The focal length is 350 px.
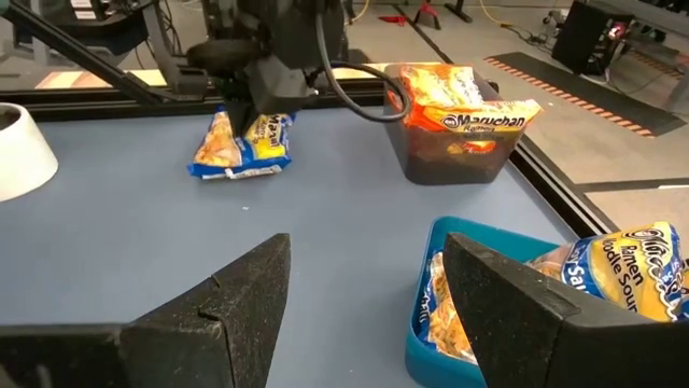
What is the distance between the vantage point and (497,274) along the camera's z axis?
0.252 ft

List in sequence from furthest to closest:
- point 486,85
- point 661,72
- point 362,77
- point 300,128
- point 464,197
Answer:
point 661,72
point 362,77
point 300,128
point 486,85
point 464,197

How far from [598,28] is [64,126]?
3.38m

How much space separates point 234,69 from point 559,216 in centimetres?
39.1

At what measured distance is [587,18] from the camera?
2.74 meters

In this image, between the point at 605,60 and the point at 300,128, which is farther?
the point at 605,60

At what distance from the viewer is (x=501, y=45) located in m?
3.27

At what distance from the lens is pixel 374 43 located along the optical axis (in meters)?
3.15

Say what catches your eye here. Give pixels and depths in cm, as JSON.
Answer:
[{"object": "white bowl", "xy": [22, 151], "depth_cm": 37.7}]

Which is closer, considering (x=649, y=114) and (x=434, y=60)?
(x=649, y=114)

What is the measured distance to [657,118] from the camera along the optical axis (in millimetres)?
2306

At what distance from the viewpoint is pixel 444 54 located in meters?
3.04

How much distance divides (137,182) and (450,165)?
0.37m

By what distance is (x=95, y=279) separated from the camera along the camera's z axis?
0.31 metres

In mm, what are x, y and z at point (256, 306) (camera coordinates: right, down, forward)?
(-18, 24, 76)

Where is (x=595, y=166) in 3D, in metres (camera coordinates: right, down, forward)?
(1.353, -0.140, 1.872)

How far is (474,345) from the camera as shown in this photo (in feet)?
0.29

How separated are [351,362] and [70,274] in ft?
0.86
